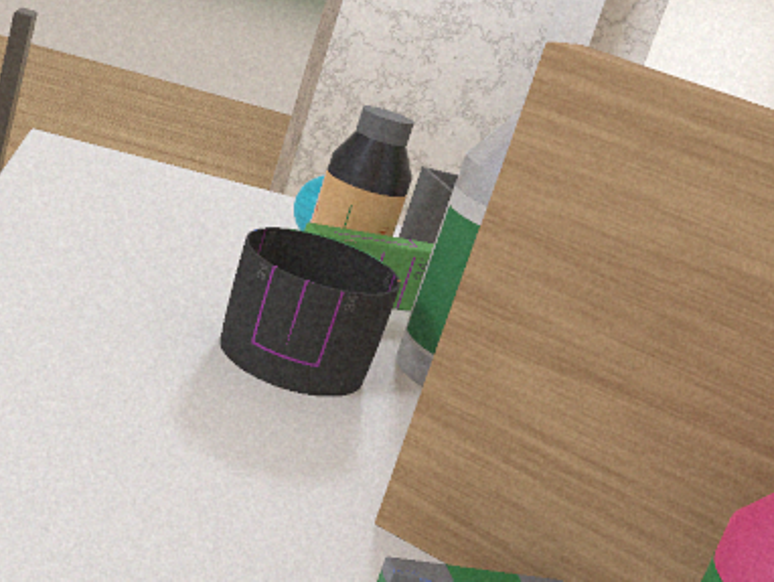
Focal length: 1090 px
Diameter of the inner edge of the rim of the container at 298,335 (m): 0.069
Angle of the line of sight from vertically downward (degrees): 72
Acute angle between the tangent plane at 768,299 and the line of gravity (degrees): 0
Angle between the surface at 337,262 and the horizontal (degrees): 89
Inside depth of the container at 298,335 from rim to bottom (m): 0.043
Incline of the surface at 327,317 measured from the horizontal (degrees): 89
